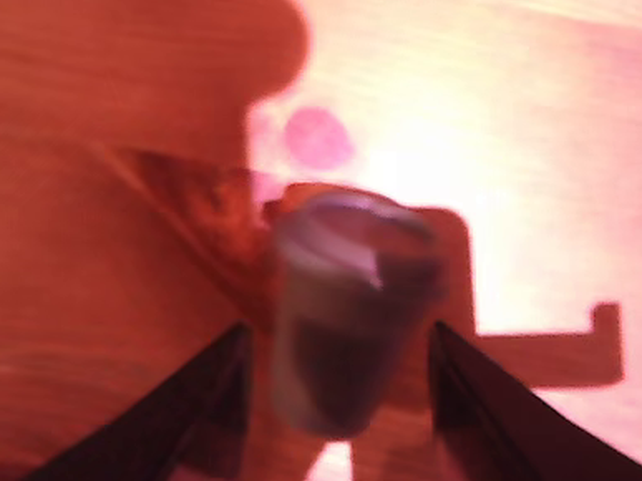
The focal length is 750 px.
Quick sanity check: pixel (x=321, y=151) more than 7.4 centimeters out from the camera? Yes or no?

Yes

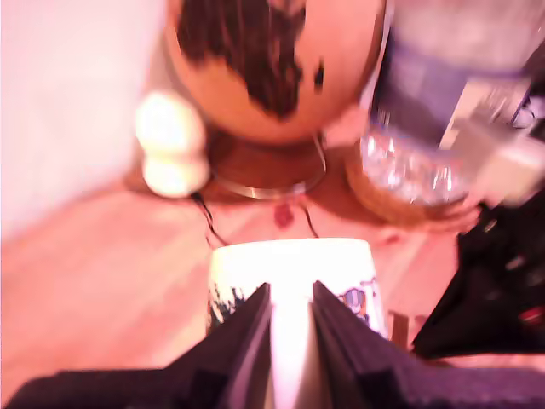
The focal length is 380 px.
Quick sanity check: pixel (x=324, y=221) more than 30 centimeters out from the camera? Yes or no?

Yes

